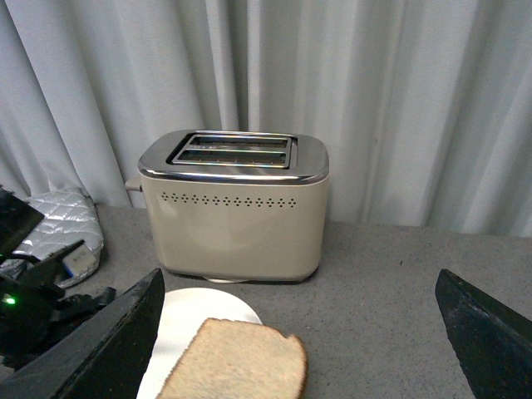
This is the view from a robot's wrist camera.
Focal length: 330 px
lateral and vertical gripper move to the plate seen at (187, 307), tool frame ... left 0.11 metres, then down 0.27 metres
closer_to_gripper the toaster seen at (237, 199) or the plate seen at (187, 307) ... the toaster
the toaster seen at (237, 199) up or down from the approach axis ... down
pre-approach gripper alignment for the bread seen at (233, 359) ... left 0.04 metres, then down 0.25 metres
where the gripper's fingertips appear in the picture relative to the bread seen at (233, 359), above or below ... above
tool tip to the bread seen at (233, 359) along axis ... 0.14 metres
